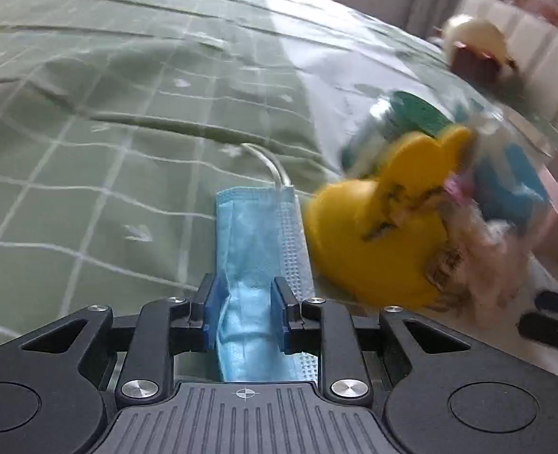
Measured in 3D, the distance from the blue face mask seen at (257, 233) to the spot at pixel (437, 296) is 11.1cm.
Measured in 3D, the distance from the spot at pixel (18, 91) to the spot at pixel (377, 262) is 25.7cm.
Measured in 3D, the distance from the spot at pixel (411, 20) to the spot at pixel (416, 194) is 215.9cm.
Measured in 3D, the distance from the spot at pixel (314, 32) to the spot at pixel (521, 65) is 75.4cm.
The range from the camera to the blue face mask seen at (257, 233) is 18.1cm.
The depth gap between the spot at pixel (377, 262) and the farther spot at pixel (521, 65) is 66.6cm.
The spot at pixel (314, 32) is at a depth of 60.3cm.
